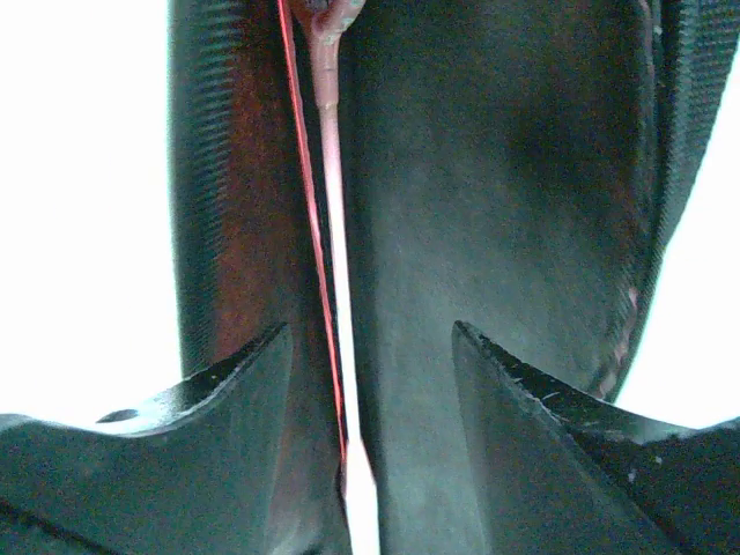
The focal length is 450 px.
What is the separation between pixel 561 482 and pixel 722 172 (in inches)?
4.36

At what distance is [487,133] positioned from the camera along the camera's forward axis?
151mm

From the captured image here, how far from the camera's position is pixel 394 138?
0.170m

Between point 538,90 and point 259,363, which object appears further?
point 538,90

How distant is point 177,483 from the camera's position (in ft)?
0.206

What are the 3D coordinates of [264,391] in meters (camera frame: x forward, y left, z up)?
(0.108, 0.026, -0.028)

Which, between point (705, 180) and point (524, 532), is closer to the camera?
point (524, 532)

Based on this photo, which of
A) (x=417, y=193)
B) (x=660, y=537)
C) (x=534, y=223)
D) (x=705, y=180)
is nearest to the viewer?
(x=660, y=537)

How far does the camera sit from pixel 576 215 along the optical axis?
14.3 centimetres

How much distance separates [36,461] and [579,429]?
2.55 inches

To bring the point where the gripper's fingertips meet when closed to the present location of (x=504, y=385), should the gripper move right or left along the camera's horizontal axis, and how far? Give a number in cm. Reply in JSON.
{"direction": "right", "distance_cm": 2.8}

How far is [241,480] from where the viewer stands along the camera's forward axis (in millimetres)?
91

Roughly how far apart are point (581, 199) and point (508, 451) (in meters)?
0.089

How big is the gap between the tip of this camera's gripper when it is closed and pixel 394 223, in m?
0.051

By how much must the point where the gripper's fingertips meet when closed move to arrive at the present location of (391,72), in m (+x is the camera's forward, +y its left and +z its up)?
(0.012, -0.008, 0.089)

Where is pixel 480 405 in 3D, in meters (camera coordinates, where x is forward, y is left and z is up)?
(0.108, -0.026, -0.031)

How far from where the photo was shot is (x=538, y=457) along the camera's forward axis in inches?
2.74

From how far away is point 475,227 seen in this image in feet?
0.540

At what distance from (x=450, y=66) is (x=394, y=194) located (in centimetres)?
5.0

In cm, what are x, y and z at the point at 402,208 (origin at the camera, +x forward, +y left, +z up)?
(17.8, -1.2, 2.6)

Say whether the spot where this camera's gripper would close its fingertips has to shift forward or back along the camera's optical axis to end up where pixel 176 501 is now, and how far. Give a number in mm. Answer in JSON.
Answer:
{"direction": "back", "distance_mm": 86}

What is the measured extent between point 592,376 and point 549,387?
0.082m

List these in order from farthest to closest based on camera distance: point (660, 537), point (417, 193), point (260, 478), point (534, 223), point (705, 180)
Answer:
point (417, 193) > point (534, 223) > point (705, 180) > point (260, 478) > point (660, 537)

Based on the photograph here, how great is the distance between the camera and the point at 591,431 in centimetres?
6.1

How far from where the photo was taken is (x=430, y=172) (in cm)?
16.7

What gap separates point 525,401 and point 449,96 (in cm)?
11.1

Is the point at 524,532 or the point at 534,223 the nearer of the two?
the point at 524,532
